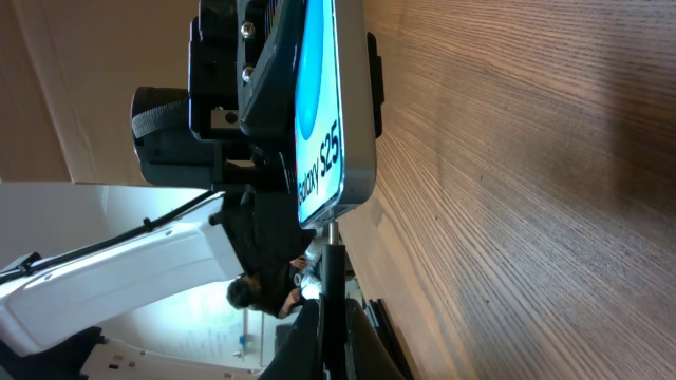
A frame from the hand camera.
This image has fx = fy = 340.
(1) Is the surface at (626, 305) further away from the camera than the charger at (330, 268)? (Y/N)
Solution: Y
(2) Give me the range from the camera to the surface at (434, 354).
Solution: 37 cm
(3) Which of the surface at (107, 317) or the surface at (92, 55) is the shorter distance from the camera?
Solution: The surface at (107, 317)
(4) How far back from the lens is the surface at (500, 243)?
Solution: 27 cm
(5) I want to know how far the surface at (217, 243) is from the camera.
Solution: 26 cm
